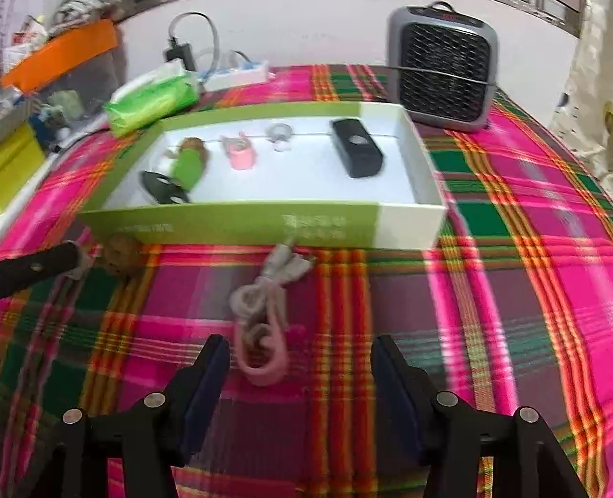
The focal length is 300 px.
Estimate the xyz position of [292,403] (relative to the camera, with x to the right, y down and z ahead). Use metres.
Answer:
(-0.006, 0.068, 0.119)

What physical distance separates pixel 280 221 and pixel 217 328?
67 millimetres

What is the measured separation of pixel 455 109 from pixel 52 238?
1.395 feet

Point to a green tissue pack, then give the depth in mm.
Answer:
[152,102], 344 mm

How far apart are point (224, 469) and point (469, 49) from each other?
36.2 cm

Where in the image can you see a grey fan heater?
[444, 73]

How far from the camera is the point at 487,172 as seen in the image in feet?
0.744

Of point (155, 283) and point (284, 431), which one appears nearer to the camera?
point (284, 431)

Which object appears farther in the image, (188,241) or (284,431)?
(188,241)

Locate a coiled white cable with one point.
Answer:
(263,324)

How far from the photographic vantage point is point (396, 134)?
25.8 centimetres

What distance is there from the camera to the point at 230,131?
27.1 cm

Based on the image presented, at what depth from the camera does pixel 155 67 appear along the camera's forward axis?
1.701 feet

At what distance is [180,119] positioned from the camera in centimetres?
26.1

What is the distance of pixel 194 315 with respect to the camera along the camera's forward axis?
5.97 inches

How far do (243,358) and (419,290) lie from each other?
0.099 m

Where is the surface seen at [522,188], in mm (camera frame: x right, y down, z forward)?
(196, -58, 212)

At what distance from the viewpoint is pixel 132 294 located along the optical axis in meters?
0.164

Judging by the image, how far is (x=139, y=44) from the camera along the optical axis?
18.55 inches

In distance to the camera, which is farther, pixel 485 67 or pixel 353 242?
pixel 485 67
